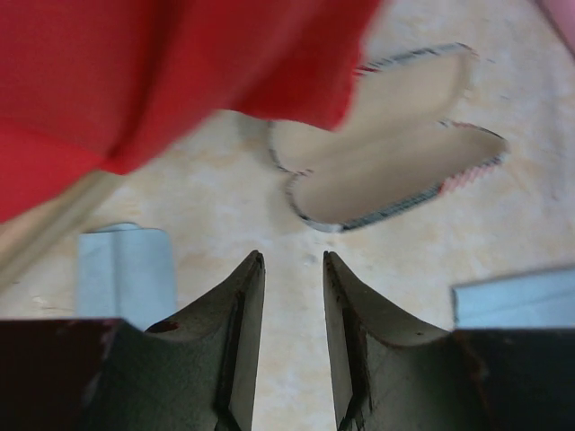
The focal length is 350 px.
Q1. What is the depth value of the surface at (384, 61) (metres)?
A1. 0.218

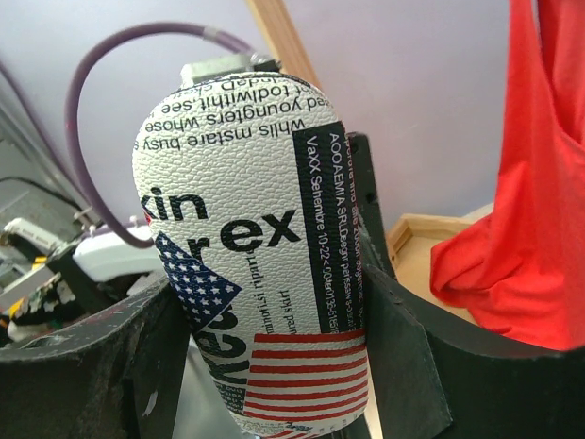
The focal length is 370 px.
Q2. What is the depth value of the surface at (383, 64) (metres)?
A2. 0.642

